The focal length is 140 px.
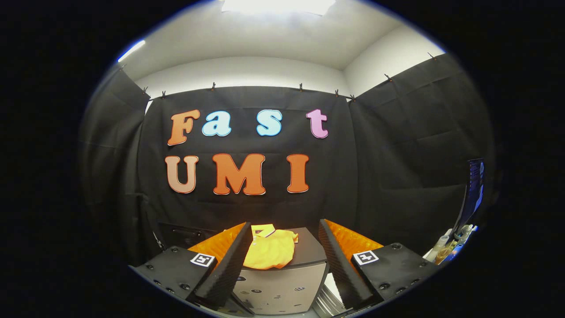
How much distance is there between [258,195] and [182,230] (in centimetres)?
61.5

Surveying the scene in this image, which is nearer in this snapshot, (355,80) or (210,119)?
(210,119)

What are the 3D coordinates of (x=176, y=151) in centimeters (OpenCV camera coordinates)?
(-88.9, -12.6, 92.4)

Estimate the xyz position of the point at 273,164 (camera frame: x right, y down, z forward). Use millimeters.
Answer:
(-99, -7, 1090)

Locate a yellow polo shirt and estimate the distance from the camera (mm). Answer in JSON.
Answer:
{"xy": [269, 250], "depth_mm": 408}

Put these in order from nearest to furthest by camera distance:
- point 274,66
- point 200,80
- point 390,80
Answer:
1. point 390,80
2. point 200,80
3. point 274,66

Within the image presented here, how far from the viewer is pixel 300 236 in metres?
0.558

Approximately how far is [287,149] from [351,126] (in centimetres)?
73.8

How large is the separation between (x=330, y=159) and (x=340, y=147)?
170 mm

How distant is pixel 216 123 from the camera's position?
105.2cm

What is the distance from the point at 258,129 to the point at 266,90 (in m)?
0.518

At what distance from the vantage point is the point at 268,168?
107.5 cm

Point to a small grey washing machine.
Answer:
(282, 282)

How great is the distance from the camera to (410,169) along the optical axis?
78.8cm

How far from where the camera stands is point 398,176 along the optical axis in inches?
34.99

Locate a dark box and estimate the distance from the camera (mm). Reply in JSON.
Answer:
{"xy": [185, 234], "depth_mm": 545}

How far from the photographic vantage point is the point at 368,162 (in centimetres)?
117.1

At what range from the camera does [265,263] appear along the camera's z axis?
0.321 m

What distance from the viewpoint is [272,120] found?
3.824 ft

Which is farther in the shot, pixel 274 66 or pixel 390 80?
pixel 274 66
